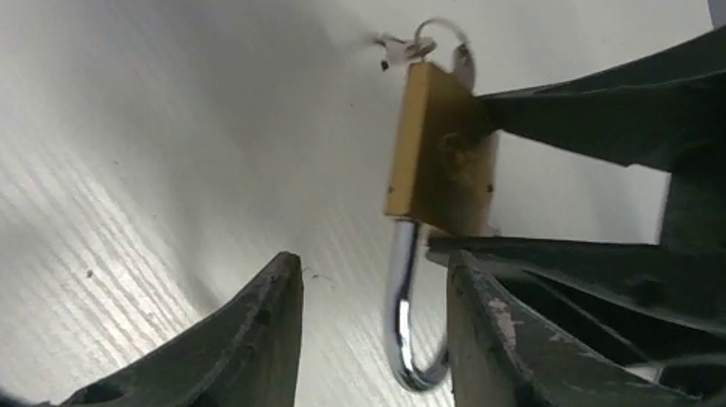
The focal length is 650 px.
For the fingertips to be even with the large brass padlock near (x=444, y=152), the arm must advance 5.7 cm.
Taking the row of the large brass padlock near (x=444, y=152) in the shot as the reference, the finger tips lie below it.
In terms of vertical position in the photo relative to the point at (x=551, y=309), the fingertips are further up.
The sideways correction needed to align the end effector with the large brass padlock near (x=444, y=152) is 2.2 cm right.
